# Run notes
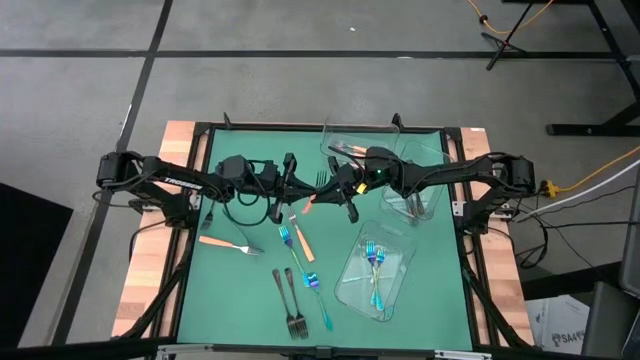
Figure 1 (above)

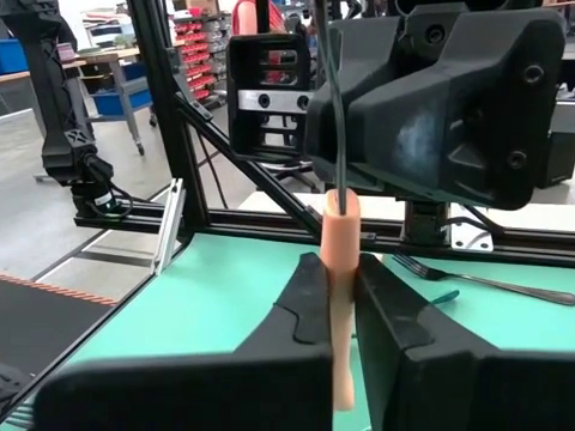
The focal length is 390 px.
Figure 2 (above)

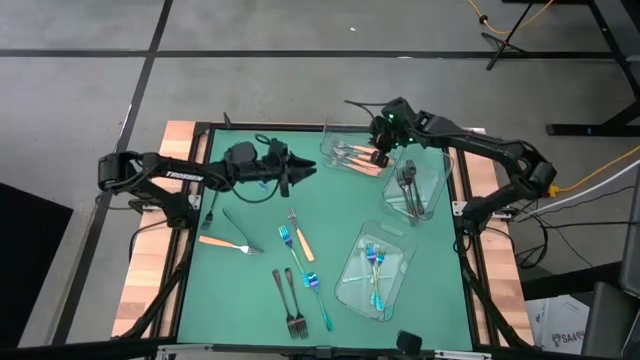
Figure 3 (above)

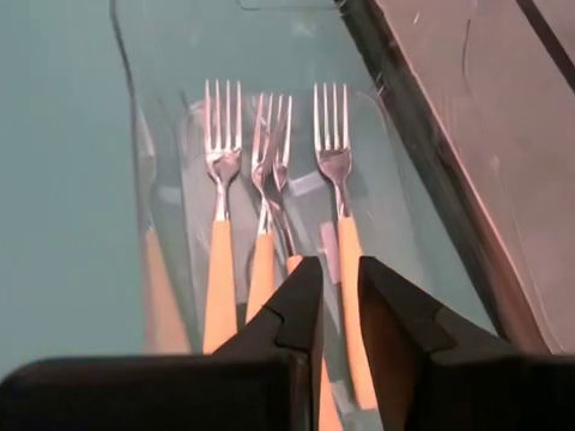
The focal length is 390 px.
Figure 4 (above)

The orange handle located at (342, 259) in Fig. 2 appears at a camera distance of 10 centimeters.
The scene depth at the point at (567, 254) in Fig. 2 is 48 centimeters.
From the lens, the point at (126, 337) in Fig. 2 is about 46 centimeters away.
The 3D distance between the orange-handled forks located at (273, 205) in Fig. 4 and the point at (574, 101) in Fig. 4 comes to 26 centimeters.
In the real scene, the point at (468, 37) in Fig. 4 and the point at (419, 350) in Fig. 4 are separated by 32 centimeters, point to point.
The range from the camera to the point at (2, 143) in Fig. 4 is 25 centimeters.
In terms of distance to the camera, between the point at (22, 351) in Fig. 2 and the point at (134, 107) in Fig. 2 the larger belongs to the point at (134, 107) in Fig. 2.
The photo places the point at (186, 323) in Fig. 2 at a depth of 47 centimeters.
